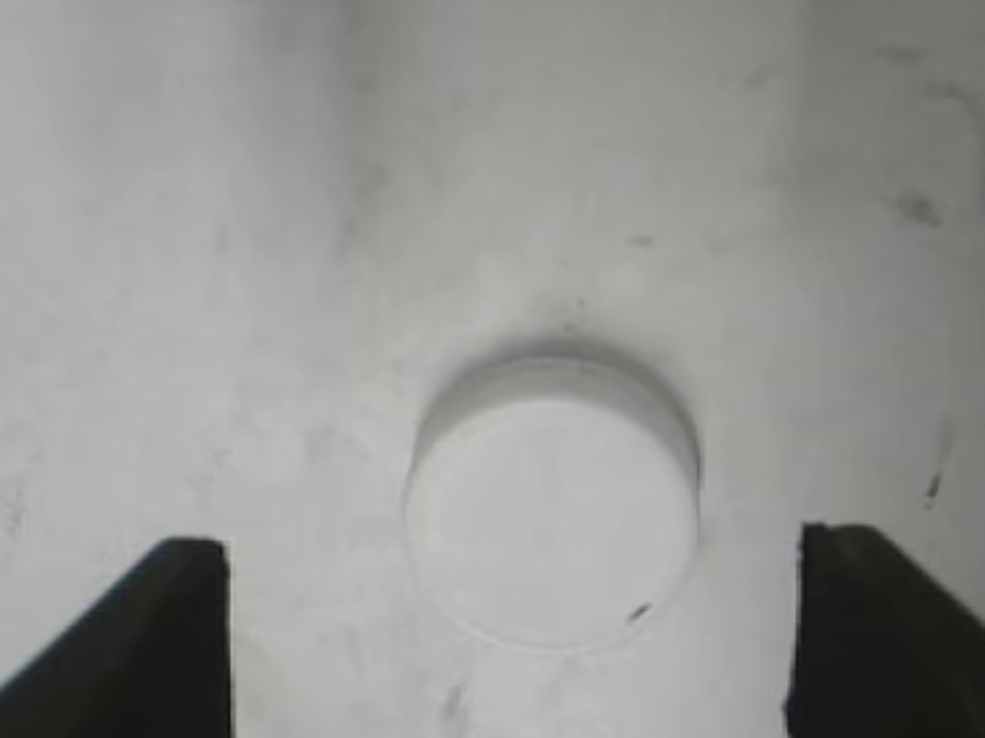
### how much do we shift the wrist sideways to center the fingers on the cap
6 millimeters to the right

